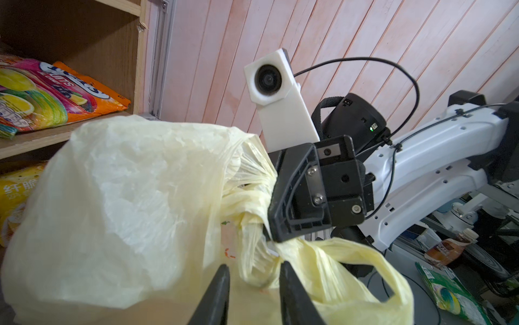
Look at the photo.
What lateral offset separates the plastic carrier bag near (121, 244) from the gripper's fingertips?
Roughly 60 millimetres to the left for the plastic carrier bag near (121, 244).
